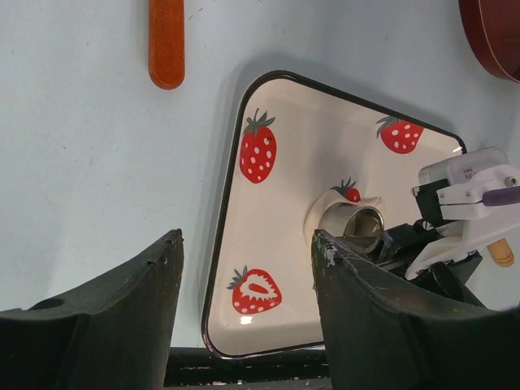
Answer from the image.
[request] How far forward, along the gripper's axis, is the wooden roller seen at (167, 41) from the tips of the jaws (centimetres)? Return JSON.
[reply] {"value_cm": 16.3}
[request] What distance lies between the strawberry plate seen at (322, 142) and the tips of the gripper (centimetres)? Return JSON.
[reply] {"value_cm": 22.8}
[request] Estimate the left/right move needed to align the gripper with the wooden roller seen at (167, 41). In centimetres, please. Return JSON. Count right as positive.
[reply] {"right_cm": -5.7}
